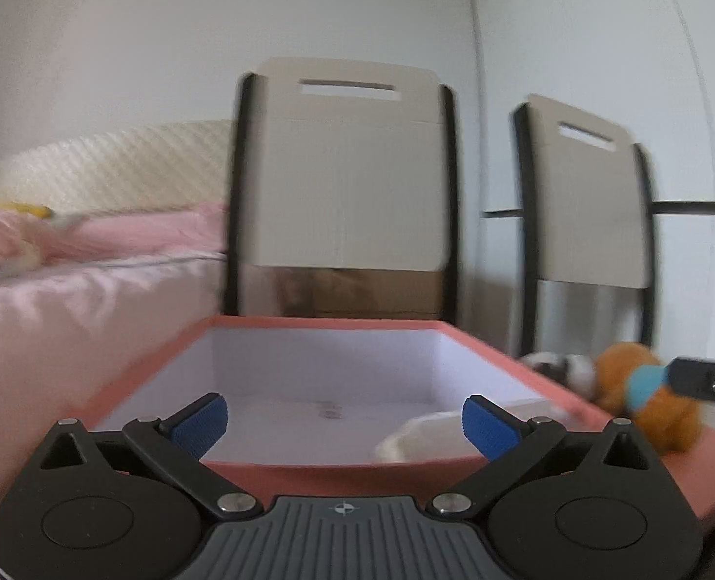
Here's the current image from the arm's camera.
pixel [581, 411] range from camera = 0.192m
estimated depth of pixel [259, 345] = 0.447m
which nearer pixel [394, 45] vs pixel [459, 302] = Pixel [459, 302]
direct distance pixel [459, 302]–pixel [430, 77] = 0.366m
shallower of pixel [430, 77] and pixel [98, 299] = Pixel [98, 299]
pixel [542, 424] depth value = 0.091m
